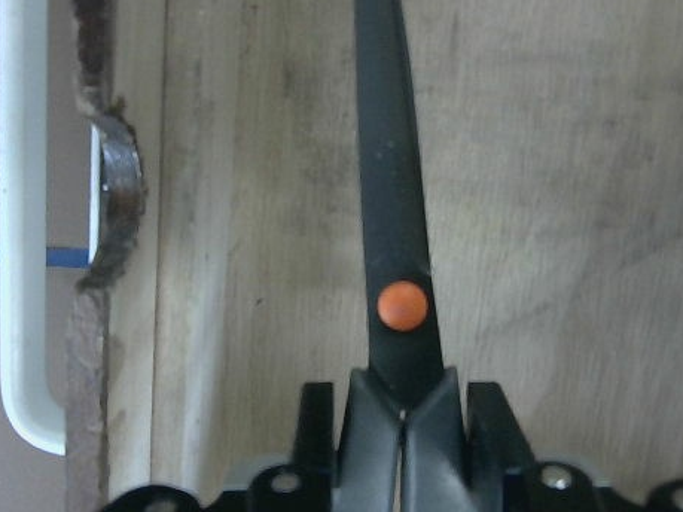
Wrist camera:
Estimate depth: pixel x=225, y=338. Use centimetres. Approximately 21.8 centimetres.
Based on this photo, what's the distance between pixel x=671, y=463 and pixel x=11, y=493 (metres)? It's about 0.317 metres.
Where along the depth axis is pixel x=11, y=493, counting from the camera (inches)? Pixel x=11, y=493 sits about 14.4 inches away.
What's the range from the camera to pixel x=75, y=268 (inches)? I'd estimate 13.4 inches.
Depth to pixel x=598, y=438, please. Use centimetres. Approximately 22.6 centimetres.
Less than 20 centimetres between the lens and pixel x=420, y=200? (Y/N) Y
